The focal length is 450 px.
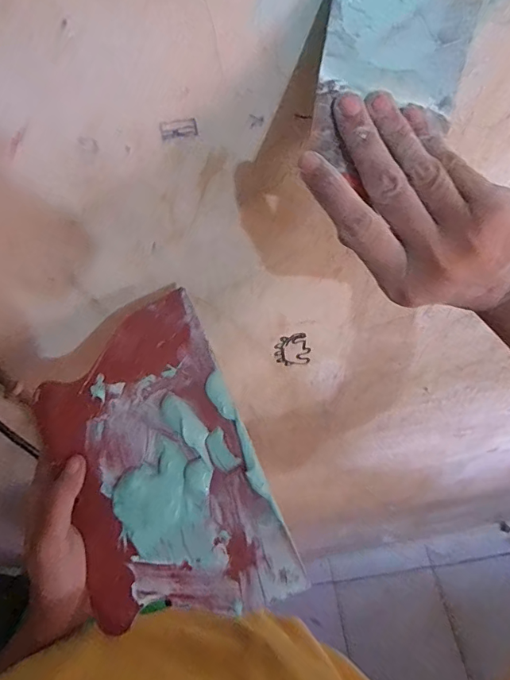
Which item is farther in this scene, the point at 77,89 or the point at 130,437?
the point at 130,437

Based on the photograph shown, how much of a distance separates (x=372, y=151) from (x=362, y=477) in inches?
27.78

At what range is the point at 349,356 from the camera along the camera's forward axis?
0.478m

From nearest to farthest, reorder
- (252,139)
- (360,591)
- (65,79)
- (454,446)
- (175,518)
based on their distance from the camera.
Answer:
(65,79)
(252,139)
(175,518)
(454,446)
(360,591)

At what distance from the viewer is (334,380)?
0.515 meters

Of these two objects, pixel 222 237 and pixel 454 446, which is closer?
pixel 222 237

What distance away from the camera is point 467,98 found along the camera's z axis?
0.867 feet

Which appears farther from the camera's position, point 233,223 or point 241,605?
point 233,223

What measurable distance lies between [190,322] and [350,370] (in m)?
0.241

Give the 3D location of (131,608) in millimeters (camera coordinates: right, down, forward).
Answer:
(-81, 177, 297)

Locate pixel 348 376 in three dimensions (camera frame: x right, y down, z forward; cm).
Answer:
(10.6, 4.1, 51.2)

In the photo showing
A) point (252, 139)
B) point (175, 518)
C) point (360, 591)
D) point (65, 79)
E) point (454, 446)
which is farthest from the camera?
point (360, 591)

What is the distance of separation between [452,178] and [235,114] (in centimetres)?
12.4

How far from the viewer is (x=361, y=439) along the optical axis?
2.226 ft

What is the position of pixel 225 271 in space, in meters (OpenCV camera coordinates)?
(-0.023, -0.053, 0.350)

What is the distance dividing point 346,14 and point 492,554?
1610mm

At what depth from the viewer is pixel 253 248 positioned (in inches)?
13.20

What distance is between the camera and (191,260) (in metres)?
0.335

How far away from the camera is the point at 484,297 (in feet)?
0.817

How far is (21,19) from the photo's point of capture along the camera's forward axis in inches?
8.09

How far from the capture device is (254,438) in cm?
61.7

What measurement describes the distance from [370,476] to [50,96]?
76.9 cm

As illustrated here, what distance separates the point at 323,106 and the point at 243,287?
0.166m
